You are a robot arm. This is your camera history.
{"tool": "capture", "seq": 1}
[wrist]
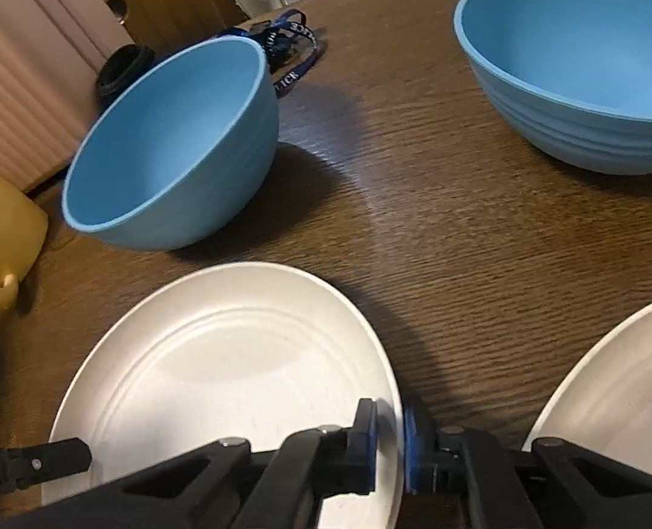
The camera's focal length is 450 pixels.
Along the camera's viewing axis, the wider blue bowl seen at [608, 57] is 21 centimeters out.
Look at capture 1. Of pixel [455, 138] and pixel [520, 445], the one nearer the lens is pixel [520, 445].
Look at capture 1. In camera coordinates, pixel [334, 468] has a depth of 9 centimeters.
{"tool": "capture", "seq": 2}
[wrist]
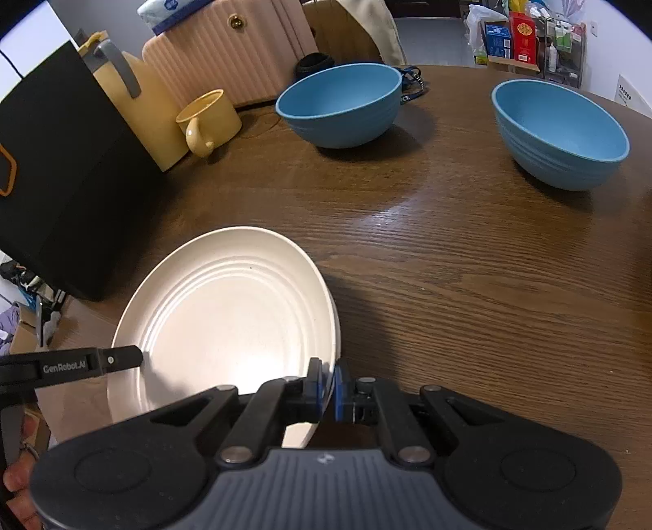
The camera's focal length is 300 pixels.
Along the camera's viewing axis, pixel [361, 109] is 25 centimeters out.
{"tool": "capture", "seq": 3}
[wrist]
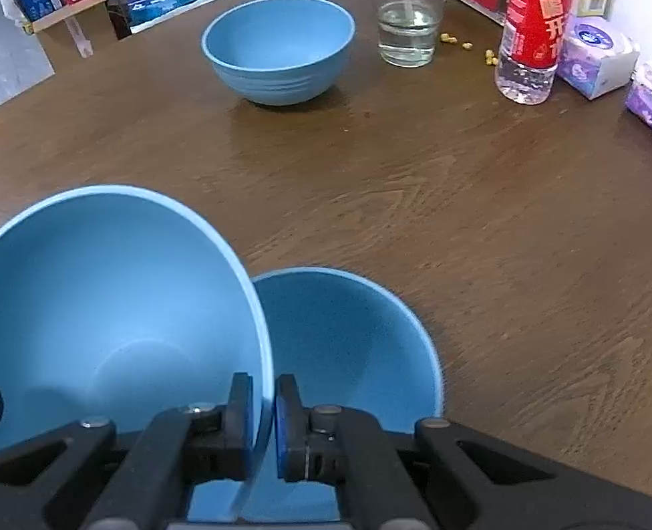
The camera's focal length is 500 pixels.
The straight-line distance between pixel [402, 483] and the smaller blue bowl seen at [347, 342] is 24 centimeters.
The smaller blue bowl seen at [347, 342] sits 31 centimeters from the camera.
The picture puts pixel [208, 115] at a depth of 49 centimeters.
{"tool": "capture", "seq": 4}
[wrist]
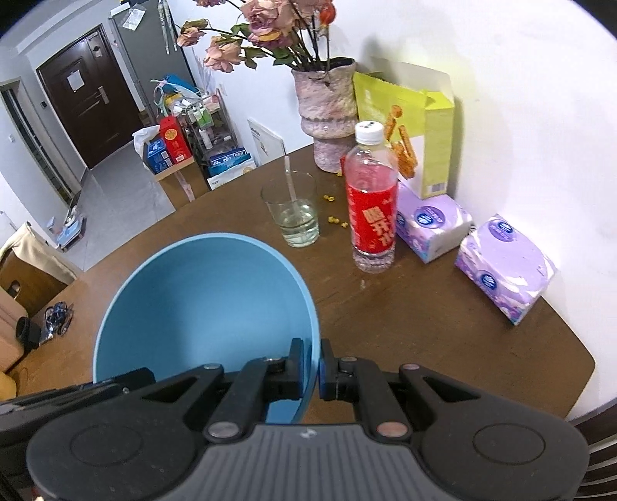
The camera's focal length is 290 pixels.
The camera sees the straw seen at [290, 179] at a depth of 45 centimeters.
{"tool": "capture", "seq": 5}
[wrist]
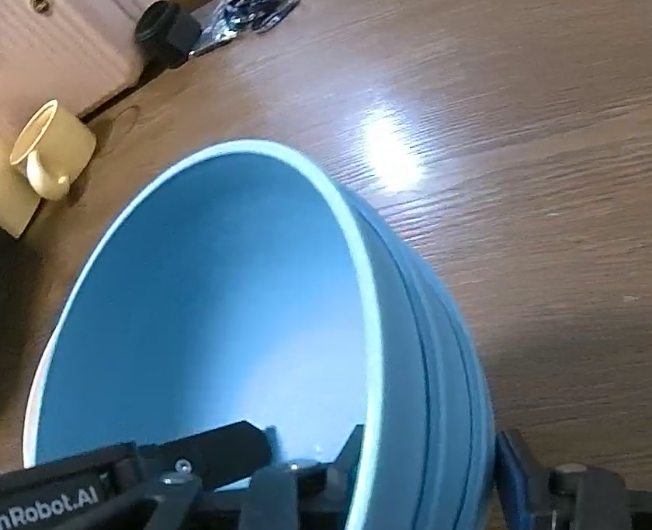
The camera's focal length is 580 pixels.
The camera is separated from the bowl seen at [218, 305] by 19 centimeters.
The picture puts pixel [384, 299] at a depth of 10 centimeters.
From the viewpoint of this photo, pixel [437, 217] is 34 centimeters away.
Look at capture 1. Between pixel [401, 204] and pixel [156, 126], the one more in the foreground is pixel [401, 204].
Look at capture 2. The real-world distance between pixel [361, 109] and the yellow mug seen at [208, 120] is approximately 28 centimeters.
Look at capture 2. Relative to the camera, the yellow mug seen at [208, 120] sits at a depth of 40 centimeters.
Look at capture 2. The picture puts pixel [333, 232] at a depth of 28 centimeters.
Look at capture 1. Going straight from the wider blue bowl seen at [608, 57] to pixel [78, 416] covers 36 centimeters.
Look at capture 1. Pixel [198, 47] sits 27 centimeters from the camera.
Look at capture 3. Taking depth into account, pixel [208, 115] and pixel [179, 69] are 11 centimeters apart.
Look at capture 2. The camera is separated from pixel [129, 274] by 36 centimeters.
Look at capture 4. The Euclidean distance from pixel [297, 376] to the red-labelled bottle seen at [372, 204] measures 27 centimeters.
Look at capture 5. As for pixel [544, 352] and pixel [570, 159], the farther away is pixel [570, 159].
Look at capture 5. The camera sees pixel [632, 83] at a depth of 31 centimeters.
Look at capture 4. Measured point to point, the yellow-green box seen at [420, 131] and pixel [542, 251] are 25 centimeters apart.
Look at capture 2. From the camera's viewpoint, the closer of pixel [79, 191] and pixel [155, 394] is pixel [155, 394].
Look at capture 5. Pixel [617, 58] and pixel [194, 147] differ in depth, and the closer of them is pixel [617, 58].
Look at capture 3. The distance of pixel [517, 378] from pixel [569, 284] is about 9 centimeters.
